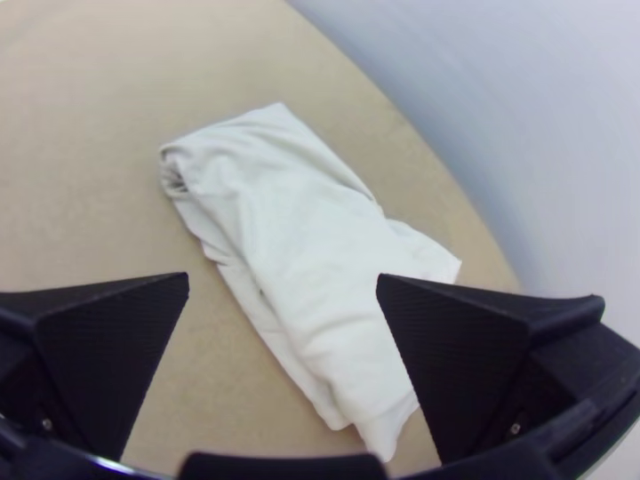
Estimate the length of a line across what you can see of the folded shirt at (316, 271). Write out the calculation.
Physical span ≈ 13.6 cm
Opposite edges: (250, 323), (386, 217)
Span in pixels = sqrt((386 - 250)^2 + (323 - 217)^2) = 172 px
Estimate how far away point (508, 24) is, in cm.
24.5
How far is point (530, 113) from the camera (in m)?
0.281
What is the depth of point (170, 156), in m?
0.239
